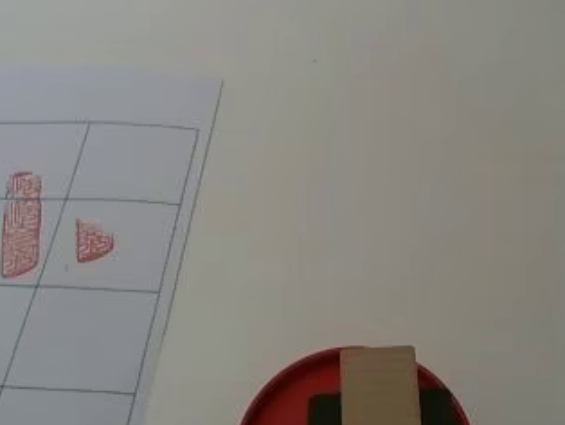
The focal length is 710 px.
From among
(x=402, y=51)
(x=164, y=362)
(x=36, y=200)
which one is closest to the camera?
(x=164, y=362)

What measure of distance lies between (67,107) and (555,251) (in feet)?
0.61

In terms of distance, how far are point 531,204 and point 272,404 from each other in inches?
4.46

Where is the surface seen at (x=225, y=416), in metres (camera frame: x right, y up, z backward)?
(-0.016, -0.060, -0.210)

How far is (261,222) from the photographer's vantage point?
0.25 metres

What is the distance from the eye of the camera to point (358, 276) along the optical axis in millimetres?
232

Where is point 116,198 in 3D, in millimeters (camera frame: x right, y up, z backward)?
(-57, 5, -255)

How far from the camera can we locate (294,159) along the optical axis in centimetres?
26.0

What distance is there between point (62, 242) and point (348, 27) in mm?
140

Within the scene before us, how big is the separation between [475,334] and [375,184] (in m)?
0.07

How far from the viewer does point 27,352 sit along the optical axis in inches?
8.85

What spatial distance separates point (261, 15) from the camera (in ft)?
0.98

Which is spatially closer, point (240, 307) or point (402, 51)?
point (240, 307)

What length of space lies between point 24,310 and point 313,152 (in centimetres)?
11.1

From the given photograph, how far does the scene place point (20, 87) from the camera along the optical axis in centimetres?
28.8

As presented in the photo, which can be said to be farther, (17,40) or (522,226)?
(17,40)

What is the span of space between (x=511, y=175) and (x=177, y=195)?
0.12 m

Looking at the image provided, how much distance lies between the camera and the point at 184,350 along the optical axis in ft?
0.73

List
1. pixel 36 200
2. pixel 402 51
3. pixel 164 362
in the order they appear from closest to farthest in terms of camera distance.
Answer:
pixel 164 362
pixel 36 200
pixel 402 51

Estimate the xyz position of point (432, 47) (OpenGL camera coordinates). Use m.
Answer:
(0.061, 0.066, -0.283)

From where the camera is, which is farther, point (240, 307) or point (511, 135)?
point (511, 135)

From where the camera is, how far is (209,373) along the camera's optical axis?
0.22 m

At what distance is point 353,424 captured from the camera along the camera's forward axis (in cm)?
16.3
